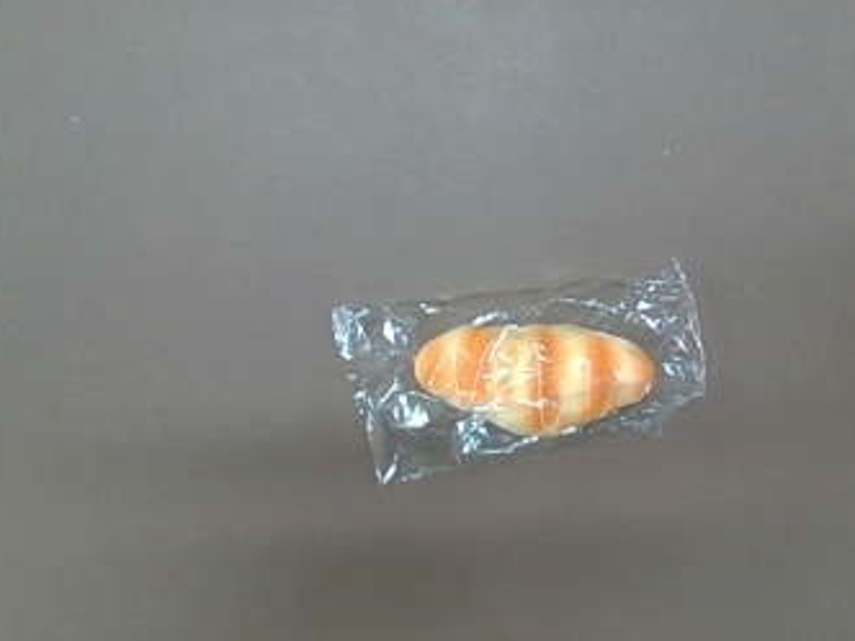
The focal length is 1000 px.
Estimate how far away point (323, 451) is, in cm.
57.6
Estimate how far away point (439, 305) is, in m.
0.562
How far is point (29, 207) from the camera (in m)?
0.560
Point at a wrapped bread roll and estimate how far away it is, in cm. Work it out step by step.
Location: (529, 371)
Opposite edges: (418, 380), (652, 380)
Span in pixels = 652 - 418 = 234 px
Physical span ≈ 13.2 cm
Depth = focal length · physical span / span in pixels = 1000 · 13.2 / 234 = 56.4 cm
